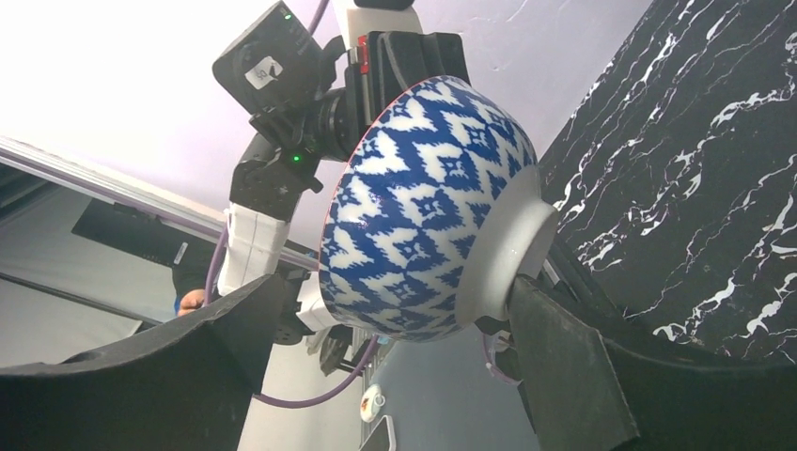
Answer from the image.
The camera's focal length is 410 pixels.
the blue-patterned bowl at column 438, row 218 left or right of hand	Right
